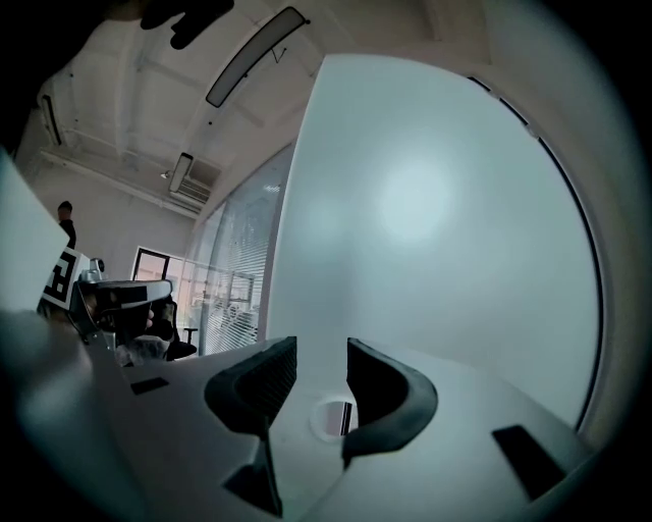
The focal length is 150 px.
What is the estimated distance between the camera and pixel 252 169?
1.47 meters

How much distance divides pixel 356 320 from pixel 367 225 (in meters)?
0.35

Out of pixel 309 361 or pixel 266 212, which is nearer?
pixel 309 361

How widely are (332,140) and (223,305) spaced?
1.44 metres

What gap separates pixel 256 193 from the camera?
3.961 ft

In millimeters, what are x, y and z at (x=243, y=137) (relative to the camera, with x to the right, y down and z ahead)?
(-1417, -2250, 2076)

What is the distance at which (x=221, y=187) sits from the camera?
2.24m

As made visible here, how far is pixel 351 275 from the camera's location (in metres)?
0.55

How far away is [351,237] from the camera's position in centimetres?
58.4

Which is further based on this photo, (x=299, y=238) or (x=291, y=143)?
(x=291, y=143)

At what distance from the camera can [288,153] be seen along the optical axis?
105.8 cm

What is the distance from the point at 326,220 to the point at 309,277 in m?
0.27

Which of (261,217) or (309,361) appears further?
(261,217)

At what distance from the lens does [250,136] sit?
207.1 cm

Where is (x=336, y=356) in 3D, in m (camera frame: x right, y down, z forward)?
(0.045, 0.329, 0.499)

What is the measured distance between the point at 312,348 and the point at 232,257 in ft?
3.31

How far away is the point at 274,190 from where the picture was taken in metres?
1.01

